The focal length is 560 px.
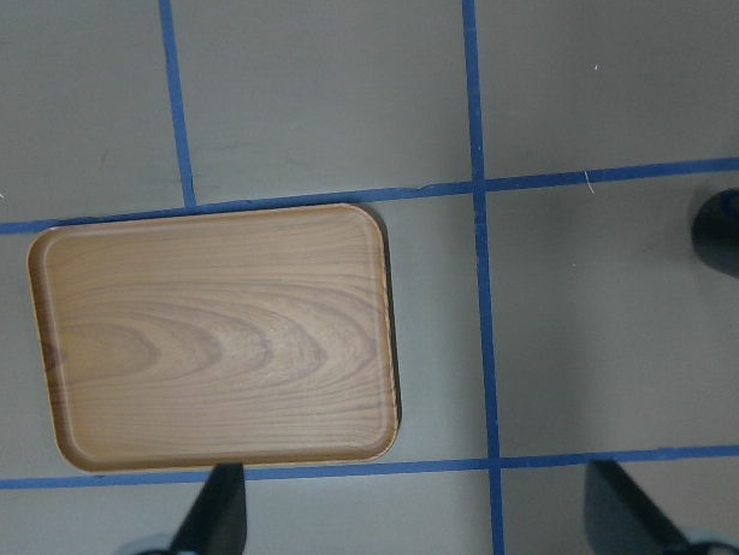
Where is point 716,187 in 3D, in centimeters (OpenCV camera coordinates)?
(27.8, -7.2, 44.3)

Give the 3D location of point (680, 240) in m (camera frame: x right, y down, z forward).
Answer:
(0.253, -0.030, 0.451)

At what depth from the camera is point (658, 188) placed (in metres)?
0.446

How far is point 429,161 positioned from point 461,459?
10.23 inches

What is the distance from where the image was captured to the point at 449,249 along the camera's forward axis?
18.32 inches

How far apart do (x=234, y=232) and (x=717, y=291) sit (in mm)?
405

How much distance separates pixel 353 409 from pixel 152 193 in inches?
10.05

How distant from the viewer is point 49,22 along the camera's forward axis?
46.1 cm

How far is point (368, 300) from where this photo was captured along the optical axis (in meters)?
0.474

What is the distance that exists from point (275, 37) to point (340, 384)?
0.295 metres

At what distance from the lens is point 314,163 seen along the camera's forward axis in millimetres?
463

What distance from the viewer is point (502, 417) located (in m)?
0.484

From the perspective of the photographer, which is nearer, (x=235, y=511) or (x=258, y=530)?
(x=235, y=511)

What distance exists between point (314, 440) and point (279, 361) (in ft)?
0.254

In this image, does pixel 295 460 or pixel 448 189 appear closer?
pixel 448 189

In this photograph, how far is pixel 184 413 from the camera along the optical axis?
1.650ft

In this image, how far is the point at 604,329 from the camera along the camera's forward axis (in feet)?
1.530

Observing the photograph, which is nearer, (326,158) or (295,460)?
(326,158)

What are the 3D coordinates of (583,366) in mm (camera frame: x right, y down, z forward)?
(181, 76, 472)

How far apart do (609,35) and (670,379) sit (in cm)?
28.5

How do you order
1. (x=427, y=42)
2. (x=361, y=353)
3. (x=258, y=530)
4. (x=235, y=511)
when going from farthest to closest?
(x=258, y=530), (x=361, y=353), (x=427, y=42), (x=235, y=511)

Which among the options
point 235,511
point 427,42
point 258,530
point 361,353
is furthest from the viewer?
point 258,530

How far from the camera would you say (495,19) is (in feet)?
1.429
